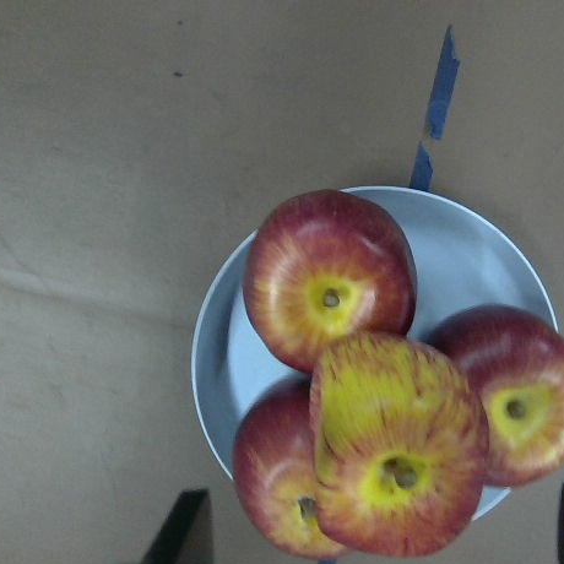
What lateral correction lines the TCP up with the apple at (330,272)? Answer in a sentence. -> The side offset from the fingertips to the apple at (330,272) works out to 1.6 centimeters to the left.
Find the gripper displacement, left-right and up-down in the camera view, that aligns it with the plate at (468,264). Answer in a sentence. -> Before approaching the plate at (468,264), the arm must first move 5.3 centimeters to the right and 5.8 centimeters up.
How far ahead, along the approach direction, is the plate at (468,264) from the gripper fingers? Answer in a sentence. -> The remaining forward travel before the fingers are even with the plate at (468,264) is 13.5 centimeters.
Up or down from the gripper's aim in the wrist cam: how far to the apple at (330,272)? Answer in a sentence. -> Measured in the wrist cam image, the apple at (330,272)'s vertical distance from the end effector's aim line is 5.9 centimeters up.
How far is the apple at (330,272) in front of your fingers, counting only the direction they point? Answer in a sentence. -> The apple at (330,272) lies ahead of the gripper tips, along the gripper axis, by 6.8 centimeters.
